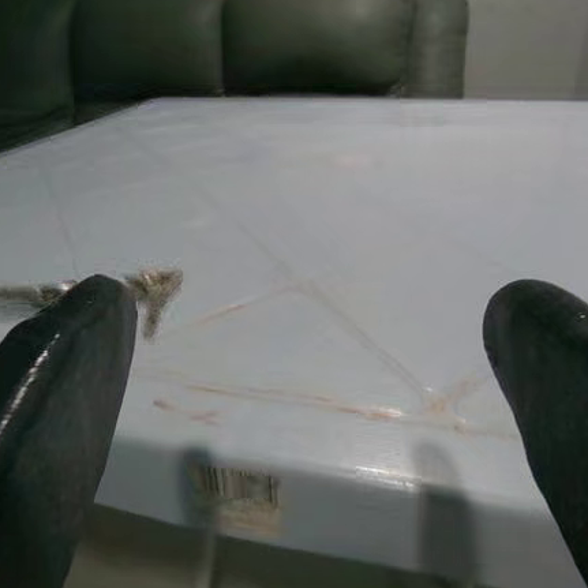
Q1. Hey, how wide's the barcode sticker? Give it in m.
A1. The barcode sticker: about 0.028 m.

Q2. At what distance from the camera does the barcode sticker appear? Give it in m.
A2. Somewhere near 0.178 m.

